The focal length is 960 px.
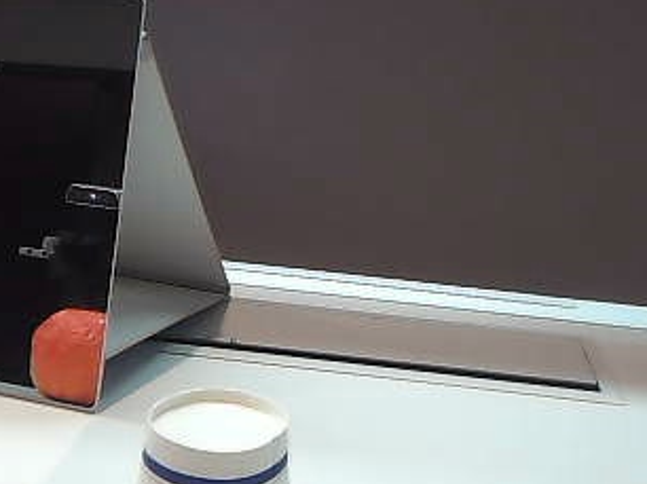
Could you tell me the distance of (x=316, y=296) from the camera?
76.8cm

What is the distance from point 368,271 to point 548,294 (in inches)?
5.65

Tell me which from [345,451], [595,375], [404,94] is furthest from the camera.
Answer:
[404,94]

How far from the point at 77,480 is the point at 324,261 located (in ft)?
1.089

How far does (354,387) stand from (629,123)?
0.291 m

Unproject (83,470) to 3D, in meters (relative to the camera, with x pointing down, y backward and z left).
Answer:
(0.116, -0.483, 0.122)

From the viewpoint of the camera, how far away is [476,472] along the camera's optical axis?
0.515 metres

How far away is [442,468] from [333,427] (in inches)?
2.78

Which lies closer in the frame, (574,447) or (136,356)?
(574,447)

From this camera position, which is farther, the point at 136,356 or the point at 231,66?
the point at 231,66

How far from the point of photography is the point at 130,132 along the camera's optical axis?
54.1 centimetres

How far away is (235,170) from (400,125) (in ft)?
0.428

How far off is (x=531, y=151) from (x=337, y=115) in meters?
0.147

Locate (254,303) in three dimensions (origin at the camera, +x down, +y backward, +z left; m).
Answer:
(0.047, -0.739, 0.053)

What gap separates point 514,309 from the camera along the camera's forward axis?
773 mm

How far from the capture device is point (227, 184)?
750 mm

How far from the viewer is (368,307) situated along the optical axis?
2.465ft

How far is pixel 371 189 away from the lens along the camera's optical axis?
0.742 meters

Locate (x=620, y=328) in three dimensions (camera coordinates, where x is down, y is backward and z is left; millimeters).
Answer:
(69, -761, -237)

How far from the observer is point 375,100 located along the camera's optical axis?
72.1 centimetres

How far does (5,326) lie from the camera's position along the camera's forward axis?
0.557 metres

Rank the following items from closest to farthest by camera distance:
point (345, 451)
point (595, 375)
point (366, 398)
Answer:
point (345, 451)
point (366, 398)
point (595, 375)
